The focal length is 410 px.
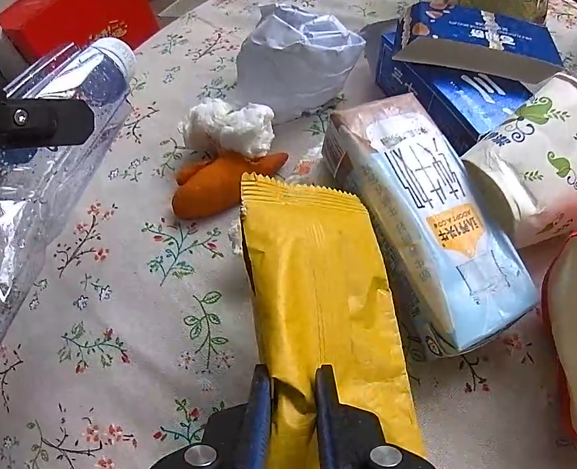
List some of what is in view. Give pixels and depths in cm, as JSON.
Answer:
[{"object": "orange peel", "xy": [211, 180], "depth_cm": 22.7}, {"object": "yellow wrapper", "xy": [321, 271], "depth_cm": 13.0}]

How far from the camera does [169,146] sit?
0.913 ft

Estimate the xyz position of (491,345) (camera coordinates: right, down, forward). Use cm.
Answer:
(9.7, 5.0, 17.0)

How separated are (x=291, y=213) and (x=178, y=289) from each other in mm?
108

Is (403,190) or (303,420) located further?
(403,190)

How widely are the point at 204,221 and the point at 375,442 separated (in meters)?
0.18

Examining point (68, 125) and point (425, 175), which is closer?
point (68, 125)

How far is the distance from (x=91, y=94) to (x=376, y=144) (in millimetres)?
127

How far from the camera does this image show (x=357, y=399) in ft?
0.38

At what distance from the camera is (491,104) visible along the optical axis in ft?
0.64

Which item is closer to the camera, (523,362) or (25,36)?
(523,362)

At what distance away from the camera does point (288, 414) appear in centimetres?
10.5

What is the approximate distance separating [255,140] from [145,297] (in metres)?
0.11

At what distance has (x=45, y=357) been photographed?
21.1 cm

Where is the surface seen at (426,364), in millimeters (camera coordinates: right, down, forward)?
(64, 59, 173)

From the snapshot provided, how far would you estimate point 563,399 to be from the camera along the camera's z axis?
148 mm

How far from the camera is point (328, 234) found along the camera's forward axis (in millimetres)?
139

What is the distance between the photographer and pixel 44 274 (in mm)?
244
